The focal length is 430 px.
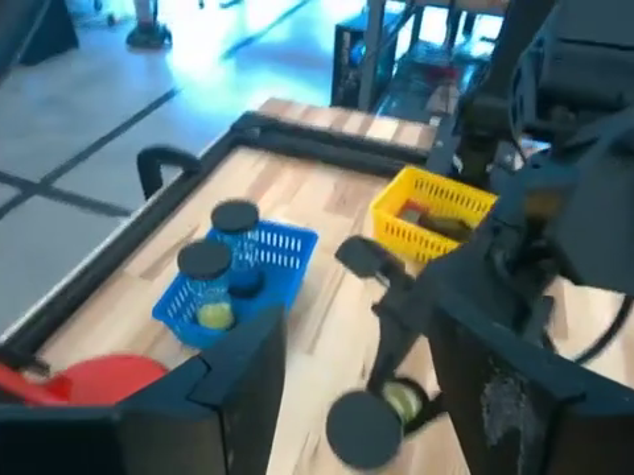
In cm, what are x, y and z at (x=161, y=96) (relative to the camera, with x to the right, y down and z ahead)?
(-99.2, -90.0, 275.2)

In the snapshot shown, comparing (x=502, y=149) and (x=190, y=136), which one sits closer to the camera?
(x=502, y=149)

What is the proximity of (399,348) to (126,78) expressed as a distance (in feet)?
10.582

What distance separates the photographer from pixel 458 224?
533 millimetres

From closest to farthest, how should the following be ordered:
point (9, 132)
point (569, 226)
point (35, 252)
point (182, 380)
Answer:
point (182, 380)
point (569, 226)
point (35, 252)
point (9, 132)

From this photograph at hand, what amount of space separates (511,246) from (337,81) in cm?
249.8

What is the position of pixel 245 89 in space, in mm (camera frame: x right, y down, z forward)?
(-478, -990, 2863)

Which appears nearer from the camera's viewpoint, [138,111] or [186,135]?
[186,135]

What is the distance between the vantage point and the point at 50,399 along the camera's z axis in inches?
11.18

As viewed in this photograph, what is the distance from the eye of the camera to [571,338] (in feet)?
1.425

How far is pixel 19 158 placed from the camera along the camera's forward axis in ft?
7.205

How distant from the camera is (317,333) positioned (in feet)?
1.421

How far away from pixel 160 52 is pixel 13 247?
2.160 metres

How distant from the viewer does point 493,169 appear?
58.0cm

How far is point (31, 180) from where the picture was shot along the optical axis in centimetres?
206.2

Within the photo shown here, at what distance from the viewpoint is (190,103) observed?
2698 mm

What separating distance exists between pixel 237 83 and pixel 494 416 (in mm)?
3107
